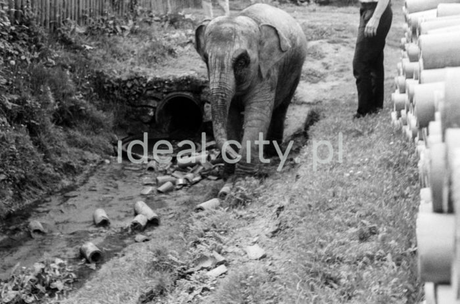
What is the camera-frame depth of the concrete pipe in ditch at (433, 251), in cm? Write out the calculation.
Edge pixels: (435, 213), (435, 282)
True size parallel to the image plane ≈ 29.5 cm
Size in pixels = 282 - 213 = 69 px
Focal length ≈ 650 px
Depth = focal length · true size / size in pixels = 650 · 29.5 / 69 = 277.9 cm
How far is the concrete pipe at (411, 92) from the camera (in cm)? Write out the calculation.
Edge pixels: (417, 80), (409, 102)
True size parallel to the image plane ≈ 19.4 cm
Size in pixels = √((417 - 409)² + (102 - 80)²) = 23 px
Depth = focal length · true size / size in pixels = 650 · 19.4 / 23 = 548.3 cm
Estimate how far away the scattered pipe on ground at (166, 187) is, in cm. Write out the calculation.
Edge pixels: (157, 191), (174, 184)
True size parallel to the image plane ≈ 27.4 cm
Size in pixels = √((174 - 157)² + (191 - 184)²) = 18 px
Depth = focal length · true size / size in pixels = 650 · 27.4 / 18 = 989.4 cm
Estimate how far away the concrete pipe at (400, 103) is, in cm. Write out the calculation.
Edge pixels: (398, 93), (398, 111)
True size parallel to the image plane ≈ 21.6 cm
Size in pixels = 111 - 93 = 18 px
Depth = focal length · true size / size in pixels = 650 · 21.6 / 18 = 780.0 cm
